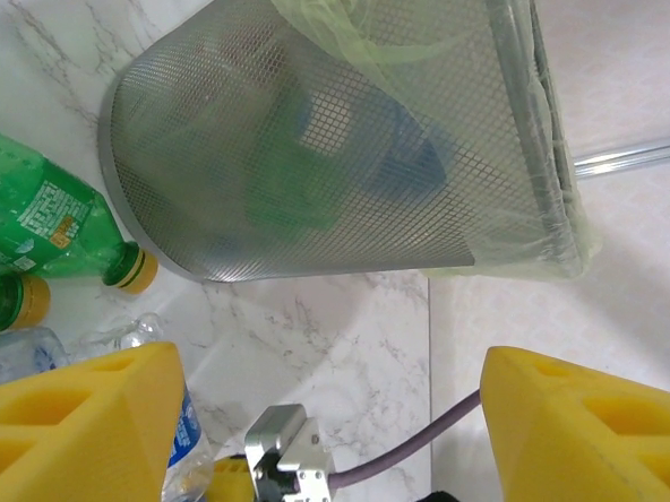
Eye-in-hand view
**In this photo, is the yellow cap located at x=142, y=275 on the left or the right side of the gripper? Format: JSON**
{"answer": "left"}

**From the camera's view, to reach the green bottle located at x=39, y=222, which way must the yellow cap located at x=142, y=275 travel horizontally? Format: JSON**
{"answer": "left"}

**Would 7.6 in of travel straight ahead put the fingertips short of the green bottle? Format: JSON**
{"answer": false}

